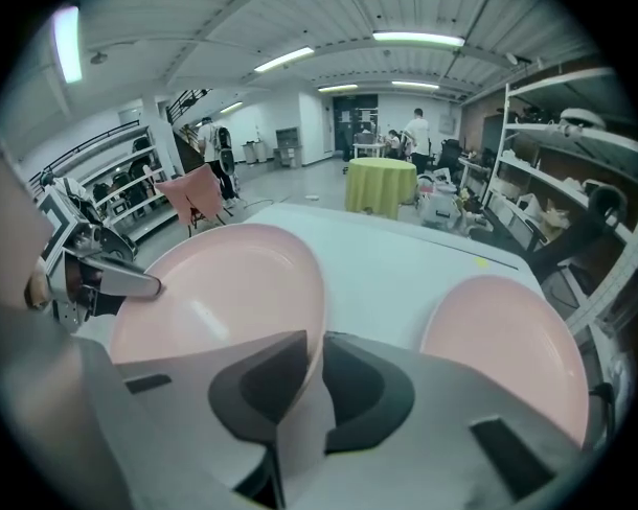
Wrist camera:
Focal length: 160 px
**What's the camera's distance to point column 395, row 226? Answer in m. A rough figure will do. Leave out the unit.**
0.3

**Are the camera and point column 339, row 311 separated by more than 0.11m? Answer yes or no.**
Yes.

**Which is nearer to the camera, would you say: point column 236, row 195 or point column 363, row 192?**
point column 363, row 192

